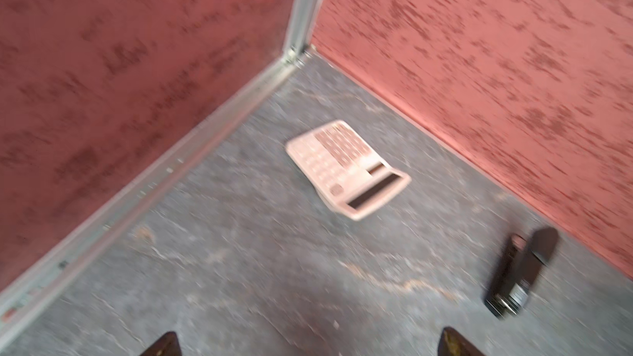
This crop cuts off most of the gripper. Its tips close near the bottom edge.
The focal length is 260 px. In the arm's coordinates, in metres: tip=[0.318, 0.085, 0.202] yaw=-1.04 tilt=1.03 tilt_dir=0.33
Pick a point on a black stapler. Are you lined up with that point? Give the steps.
Black stapler: pixel (519, 275)
Spot straight below the gripper: (250, 352)
Error right in the picture ~ 0.342 m
Error up in the picture ~ 0.082 m
Picture right, in the arm's axes = (cos(yaw), sin(yaw)) = (cos(-1.04), sin(-1.04)) = (0.506, -0.862)
Picture up, in the arm's axes = (-sin(yaw), cos(yaw)) = (0.862, 0.506)
Move = error right * picture right + error up * picture up = 0.342 * (0.506, -0.862) + 0.082 * (0.862, 0.506) = (0.244, -0.253) m
Goal = tip + move = (0.318, 0.085) + (0.244, -0.253) = (0.562, -0.168) m
Length of the move = sqrt(0.244**2 + (-0.253)**2) = 0.351 m
Lined up (within 0.02 m)? 0.351 >= 0.02, so no
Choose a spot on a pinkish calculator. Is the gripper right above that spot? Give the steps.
Pinkish calculator: pixel (345, 169)
Spot straight below the gripper: (250, 352)
Error right in the picture ~ 0.104 m
Error up in the picture ~ 0.205 m
Picture right, in the arm's axes = (cos(yaw), sin(yaw)) = (cos(-1.04), sin(-1.04)) = (0.506, -0.862)
Picture up, in the arm's axes = (-sin(yaw), cos(yaw)) = (0.862, 0.506)
Move = error right * picture right + error up * picture up = 0.104 * (0.506, -0.862) + 0.205 * (0.862, 0.506) = (0.229, 0.014) m
Goal = tip + move = (0.318, 0.085) + (0.229, 0.014) = (0.547, 0.099) m
Length of the move = sqrt(0.229**2 + 0.014**2) = 0.229 m
Lined up (within 0.02 m)? 0.229 >= 0.02, so no
